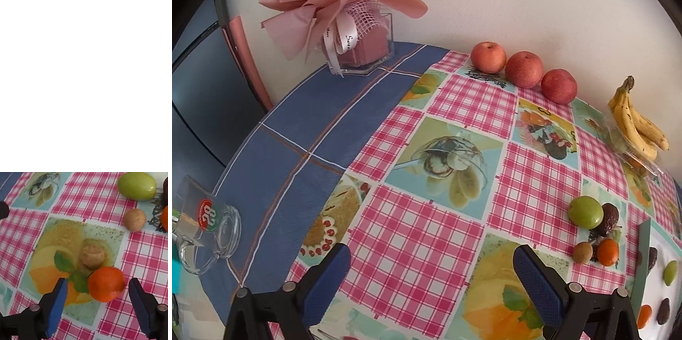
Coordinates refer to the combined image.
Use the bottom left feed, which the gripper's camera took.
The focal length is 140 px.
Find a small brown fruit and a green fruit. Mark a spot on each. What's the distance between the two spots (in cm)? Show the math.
Small brown fruit: pixel (135, 220), depth ≈ 14.1 cm
Green fruit: pixel (137, 185), depth ≈ 14.8 cm
Gap across the image ≈ 4.4 cm
Depth gap = 14.8 - 14.1 = 0.7 cm
Total distance = sqrt(gap across the image^2 + depth gap^2) = sqrt(4.4^2 + 0.7^2) = 4.5 cm
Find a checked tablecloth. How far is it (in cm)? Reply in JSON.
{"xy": [166, 262], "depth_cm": 13.6}
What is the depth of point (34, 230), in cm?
19.9
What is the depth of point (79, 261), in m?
0.161
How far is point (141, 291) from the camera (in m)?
0.091
